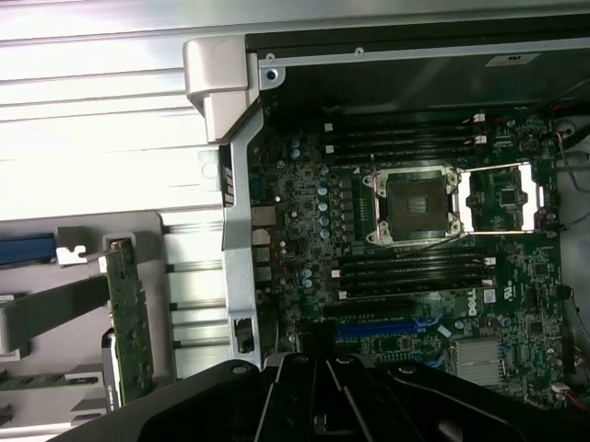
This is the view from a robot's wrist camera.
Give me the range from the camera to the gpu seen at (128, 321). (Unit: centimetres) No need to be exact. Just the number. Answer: 31
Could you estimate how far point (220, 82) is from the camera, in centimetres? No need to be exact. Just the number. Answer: 20
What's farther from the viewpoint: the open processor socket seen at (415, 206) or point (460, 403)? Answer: open processor socket seen at (415, 206)
